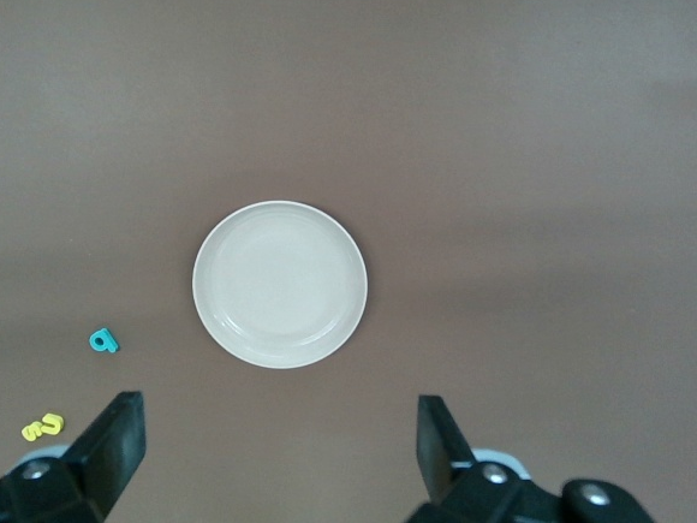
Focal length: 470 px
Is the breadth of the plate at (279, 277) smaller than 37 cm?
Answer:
Yes.
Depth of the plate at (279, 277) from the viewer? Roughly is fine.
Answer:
22 in.
